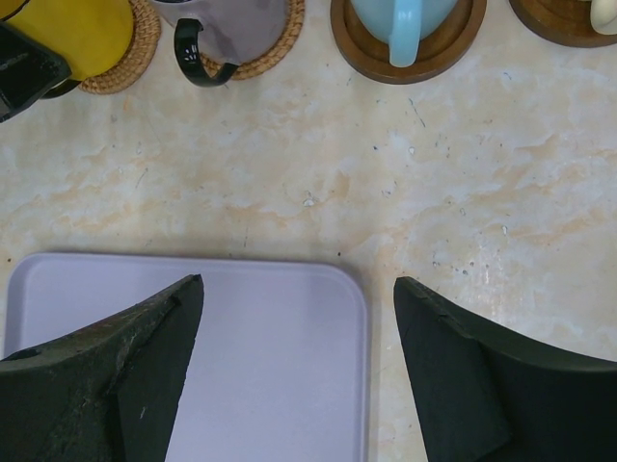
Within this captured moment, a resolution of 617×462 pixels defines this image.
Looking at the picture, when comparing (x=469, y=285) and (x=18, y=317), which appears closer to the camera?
(x=469, y=285)

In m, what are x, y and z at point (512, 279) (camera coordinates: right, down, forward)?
(0.138, 0.031, 0.253)

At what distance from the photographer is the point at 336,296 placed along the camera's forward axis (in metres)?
0.273

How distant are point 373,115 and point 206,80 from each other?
0.120 metres

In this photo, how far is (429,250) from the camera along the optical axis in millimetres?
265

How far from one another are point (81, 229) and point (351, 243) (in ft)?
0.763

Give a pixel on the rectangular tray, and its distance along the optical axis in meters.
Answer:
[280, 356], 0.280 meters

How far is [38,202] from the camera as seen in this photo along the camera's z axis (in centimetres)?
33.4

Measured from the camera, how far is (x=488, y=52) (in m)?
0.265

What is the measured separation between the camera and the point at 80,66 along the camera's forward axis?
0.931 feet

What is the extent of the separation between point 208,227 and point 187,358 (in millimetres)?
178

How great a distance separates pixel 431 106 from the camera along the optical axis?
27.1cm

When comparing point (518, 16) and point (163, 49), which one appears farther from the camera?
point (163, 49)

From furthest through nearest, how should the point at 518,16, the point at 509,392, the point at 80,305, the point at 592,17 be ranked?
the point at 80,305, the point at 518,16, the point at 592,17, the point at 509,392

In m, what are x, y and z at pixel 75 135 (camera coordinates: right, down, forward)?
(-0.205, -0.087, 0.330)

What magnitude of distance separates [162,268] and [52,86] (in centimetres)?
15.1

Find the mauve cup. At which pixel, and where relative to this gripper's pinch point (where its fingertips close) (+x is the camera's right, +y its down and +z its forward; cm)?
[231, 24], offset (-4.5, -15.4, 9.0)

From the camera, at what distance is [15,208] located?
1.111ft

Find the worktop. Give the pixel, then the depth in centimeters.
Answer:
(463, 192), 26.3 centimeters

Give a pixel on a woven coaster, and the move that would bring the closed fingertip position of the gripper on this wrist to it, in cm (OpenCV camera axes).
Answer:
(143, 48), offset (-13.5, -17.7, 16.6)

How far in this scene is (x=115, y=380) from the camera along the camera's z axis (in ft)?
0.266
